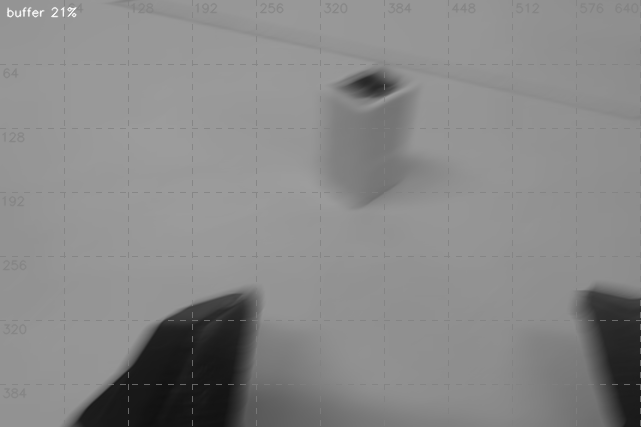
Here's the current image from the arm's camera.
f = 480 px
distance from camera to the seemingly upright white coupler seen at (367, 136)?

Maybe 139 mm.

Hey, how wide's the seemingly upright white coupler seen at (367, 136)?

Somewhere near 25 mm.

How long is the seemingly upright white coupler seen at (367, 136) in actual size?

About 43 mm, I think.

